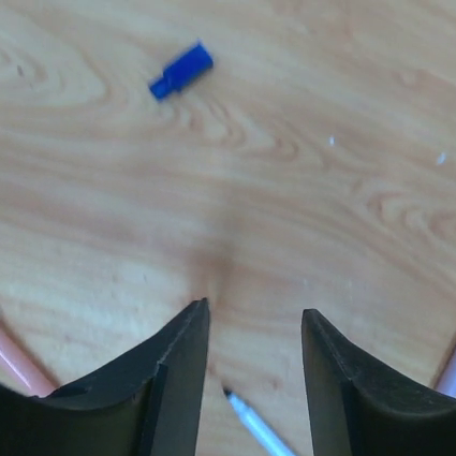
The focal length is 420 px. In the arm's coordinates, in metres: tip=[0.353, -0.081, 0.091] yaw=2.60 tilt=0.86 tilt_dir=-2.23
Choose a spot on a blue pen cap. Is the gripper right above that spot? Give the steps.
Blue pen cap: pixel (186, 69)
Going straight down, the gripper lands at: (235, 292)
Offset right in the picture ≈ -0.028 m
Offset up in the picture ≈ 0.110 m
Picture right, in the arm's axes = (cos(yaw), sin(yaw)) = (cos(2.60), sin(2.60)) = (-0.857, 0.516)
Picture up, in the arm's axes = (-sin(yaw), cos(yaw)) = (-0.516, -0.857)
Move = offset right * picture right + offset up * picture up = -0.028 * (-0.857, 0.516) + 0.110 * (-0.516, -0.857) = (-0.033, -0.109) m
New position = tip + move = (0.353, -0.081) + (-0.033, -0.109) = (0.320, -0.190) m
Length of the move = sqrt((-0.033)^2 + (-0.109)^2) = 0.114 m
Lined up (within 0.02 m)? 0.114 >= 0.02, so no
